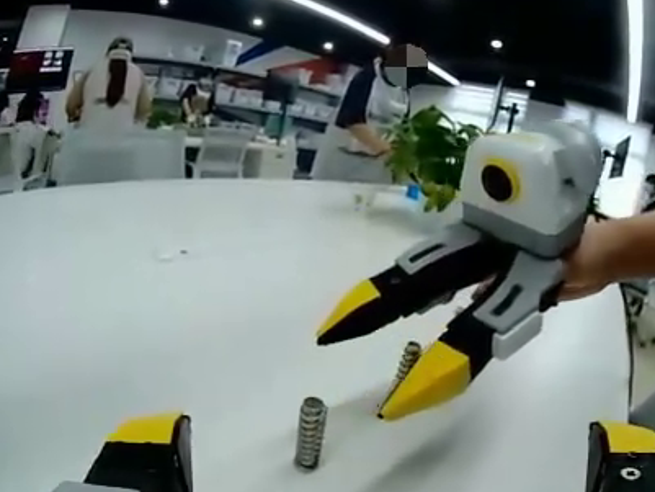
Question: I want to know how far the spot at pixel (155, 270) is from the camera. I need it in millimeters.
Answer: About 420 mm.

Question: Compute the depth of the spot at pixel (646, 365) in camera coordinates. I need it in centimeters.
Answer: About 175.3 cm.

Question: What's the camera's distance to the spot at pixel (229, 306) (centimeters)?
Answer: About 37.2 cm.

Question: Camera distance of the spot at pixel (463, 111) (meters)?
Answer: About 4.827 m.

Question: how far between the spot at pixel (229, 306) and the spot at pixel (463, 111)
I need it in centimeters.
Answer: About 541.2 cm.

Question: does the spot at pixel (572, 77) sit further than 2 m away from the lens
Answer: Yes.

